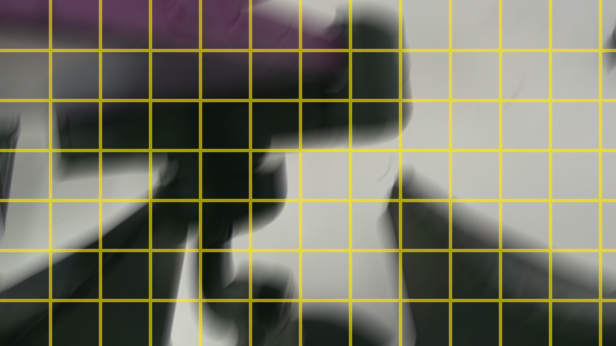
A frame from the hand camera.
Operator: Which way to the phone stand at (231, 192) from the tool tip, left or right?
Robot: Left.
